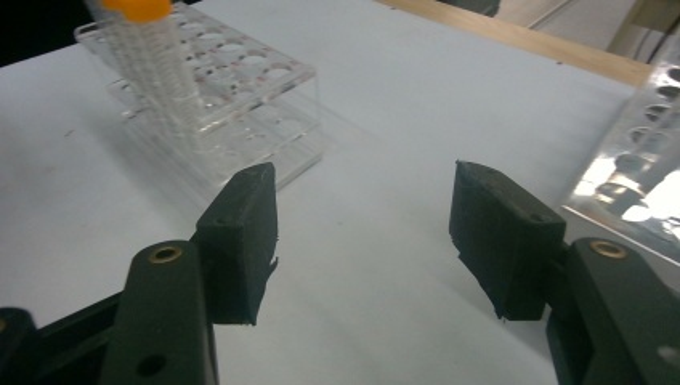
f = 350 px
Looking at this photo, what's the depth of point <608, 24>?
About 77.5 in.
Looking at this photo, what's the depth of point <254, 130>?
About 9.0 in.
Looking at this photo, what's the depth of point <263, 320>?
About 7.0 in.
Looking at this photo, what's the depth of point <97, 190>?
About 9.3 in.
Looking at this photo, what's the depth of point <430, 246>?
About 8.1 in.
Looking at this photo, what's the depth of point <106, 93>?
About 12.3 in.
